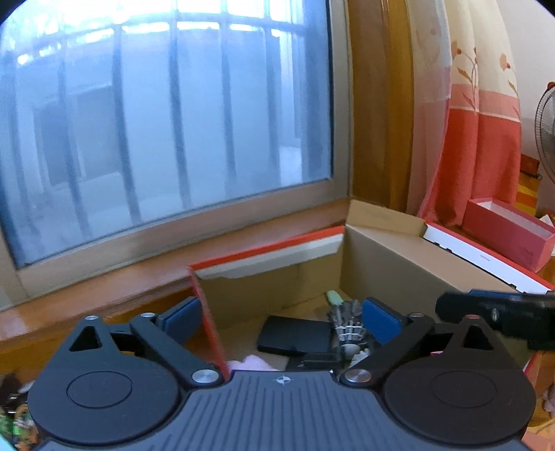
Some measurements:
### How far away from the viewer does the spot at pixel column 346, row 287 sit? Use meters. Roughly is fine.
0.43

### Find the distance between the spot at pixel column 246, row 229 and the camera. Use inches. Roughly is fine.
18

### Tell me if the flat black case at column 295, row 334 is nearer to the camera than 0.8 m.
Yep.

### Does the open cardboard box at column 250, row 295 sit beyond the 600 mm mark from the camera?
Nope.

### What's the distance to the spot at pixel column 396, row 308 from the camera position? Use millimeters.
331

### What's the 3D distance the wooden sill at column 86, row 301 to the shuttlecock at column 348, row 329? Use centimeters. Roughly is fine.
36

